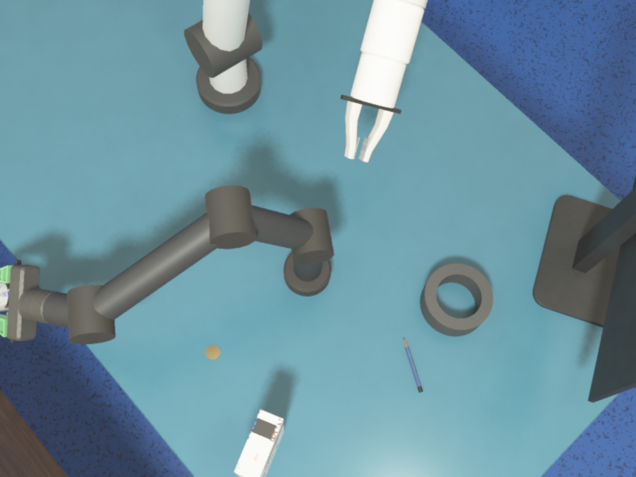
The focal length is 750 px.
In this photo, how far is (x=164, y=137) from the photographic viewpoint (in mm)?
1367

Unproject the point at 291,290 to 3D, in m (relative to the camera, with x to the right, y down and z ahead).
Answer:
(-0.045, 0.089, 1.271)

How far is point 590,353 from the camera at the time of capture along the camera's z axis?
1.259 meters

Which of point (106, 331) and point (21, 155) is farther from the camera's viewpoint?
point (21, 155)

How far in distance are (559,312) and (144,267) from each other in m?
0.711

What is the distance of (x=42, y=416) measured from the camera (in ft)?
6.465

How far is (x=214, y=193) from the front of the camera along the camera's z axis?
3.210 ft

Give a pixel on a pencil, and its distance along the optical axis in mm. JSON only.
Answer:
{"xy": [413, 366], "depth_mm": 1232}

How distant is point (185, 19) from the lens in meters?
1.459

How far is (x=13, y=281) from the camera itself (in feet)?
3.531

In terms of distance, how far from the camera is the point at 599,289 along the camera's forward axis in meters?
1.288

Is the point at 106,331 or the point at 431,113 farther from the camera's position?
the point at 431,113

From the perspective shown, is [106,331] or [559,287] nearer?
[106,331]

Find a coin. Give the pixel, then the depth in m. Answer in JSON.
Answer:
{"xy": [212, 352], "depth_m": 1.232}

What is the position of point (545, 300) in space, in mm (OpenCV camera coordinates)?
(390, 107, 1277)

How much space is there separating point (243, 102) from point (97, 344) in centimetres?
49.9

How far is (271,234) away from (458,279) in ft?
1.305

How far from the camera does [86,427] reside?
1.966 m

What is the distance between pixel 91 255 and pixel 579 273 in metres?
0.844
